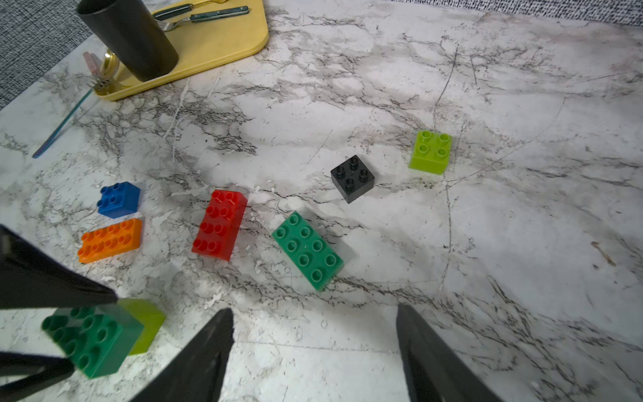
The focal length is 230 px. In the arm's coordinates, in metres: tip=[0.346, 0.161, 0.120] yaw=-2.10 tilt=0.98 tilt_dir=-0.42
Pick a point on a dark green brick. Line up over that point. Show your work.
Dark green brick: at (302, 243)
Spot straight below the gripper: (335, 326)
Offset right in the picture ≈ -0.026 m
Offset up in the picture ≈ 0.060 m
Picture right, in the arm's axes = (cos(yaw), sin(yaw)) = (cos(-2.10), sin(-2.10)) = (-0.505, -0.863)
Picture up, in the arm's axes = (-sin(yaw), cos(yaw)) = (0.863, -0.505)
Move = offset right * picture right + offset up * picture up = -0.026 * (-0.505, -0.863) + 0.060 * (0.863, -0.505) = (0.065, -0.008) m
Goal = tip + move = (0.346, 0.161) + (0.065, -0.008) = (0.411, 0.153) m
Distance to move = sqrt(0.065^2 + (-0.008)^2) = 0.065 m
Already lined up (within 0.02 m)? 0.065 >= 0.02, so no
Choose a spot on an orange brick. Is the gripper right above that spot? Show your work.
Orange brick: at (117, 239)
Spot straight below the gripper: (335, 326)
Offset right in the picture ≈ -0.240 m
Offset up in the picture ≈ 0.077 m
Picture right, in the arm's axes = (cos(yaw), sin(yaw)) = (cos(-2.10), sin(-2.10)) = (-0.505, -0.863)
Picture up, in the arm's axes = (-sin(yaw), cos(yaw)) = (0.863, -0.505)
Move = offset right * picture right + offset up * picture up = -0.240 * (-0.505, -0.863) + 0.077 * (0.863, -0.505) = (0.188, 0.168) m
Goal = tip + move = (0.346, 0.161) + (0.188, 0.168) = (0.534, 0.329) m
Distance to move = sqrt(0.188^2 + 0.168^2) = 0.252 m
Lined up (within 0.02 m)? 0.252 >= 0.02, so no
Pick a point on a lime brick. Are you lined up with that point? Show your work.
Lime brick: at (432, 148)
Spot straight below the gripper: (335, 326)
Offset right in the picture ≈ 0.102 m
Offset up in the picture ≈ 0.142 m
Picture right, in the arm's axes = (cos(yaw), sin(yaw)) = (cos(-2.10), sin(-2.10)) = (-0.505, -0.863)
Picture up, in the arm's axes = (-sin(yaw), cos(yaw)) = (0.863, -0.505)
Move = offset right * picture right + offset up * picture up = 0.102 * (-0.505, -0.863) + 0.142 * (0.863, -0.505) = (0.071, -0.160) m
Goal = tip + move = (0.346, 0.161) + (0.071, -0.160) = (0.417, 0.001) m
Distance to move = sqrt(0.071^2 + (-0.160)^2) = 0.175 m
Lined up (within 0.02 m)? 0.175 >= 0.02, so no
